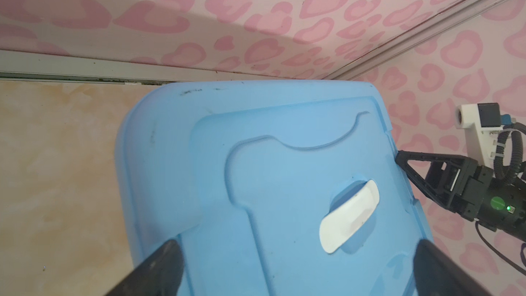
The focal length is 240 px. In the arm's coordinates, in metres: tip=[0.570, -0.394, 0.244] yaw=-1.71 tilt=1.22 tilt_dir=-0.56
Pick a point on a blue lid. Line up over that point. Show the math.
Blue lid: pixel (243, 161)
Spot straight below the gripper: (214, 262)
Error right in the image ≈ 0.007 m
Error up in the image ≈ 0.051 m
Image right, in the arm's axes = (cos(yaw), sin(yaw)) = (cos(-1.71), sin(-1.71)) = (-0.139, -0.990)
Image up, in the arm's axes = (-sin(yaw), cos(yaw)) = (0.990, -0.139)
Move = error right · image right + error up · image up = 0.007 · (-0.139, -0.990) + 0.051 · (0.990, -0.139) = (0.050, -0.014) m
Target = tip + move = (0.570, -0.394) + (0.050, -0.014) = (0.620, -0.408) m
Length of the move = √(0.050² + (-0.014)²) = 0.052 m
Lined up to begin with (within 0.02 m)? 0.052 ≥ 0.02, so no
